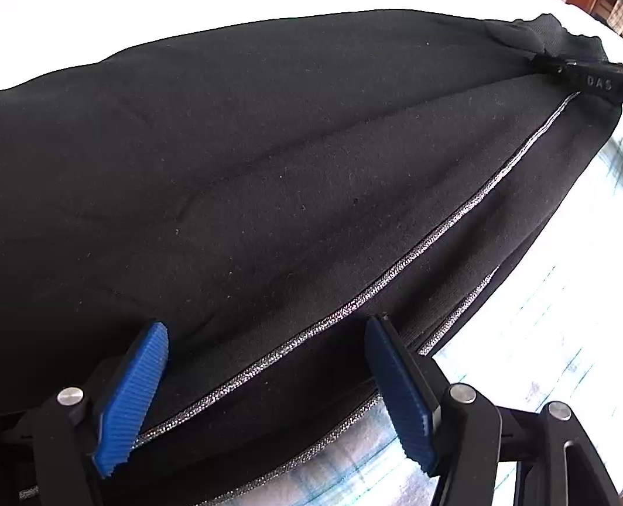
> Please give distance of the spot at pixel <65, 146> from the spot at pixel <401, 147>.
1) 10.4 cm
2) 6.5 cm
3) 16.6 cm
3
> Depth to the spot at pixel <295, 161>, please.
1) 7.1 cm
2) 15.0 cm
2
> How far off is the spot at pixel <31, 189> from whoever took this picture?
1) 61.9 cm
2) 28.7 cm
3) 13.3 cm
3
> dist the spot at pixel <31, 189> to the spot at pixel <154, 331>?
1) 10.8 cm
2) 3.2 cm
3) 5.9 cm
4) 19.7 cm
1
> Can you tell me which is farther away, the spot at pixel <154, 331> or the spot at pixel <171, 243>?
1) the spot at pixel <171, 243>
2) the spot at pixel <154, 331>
1
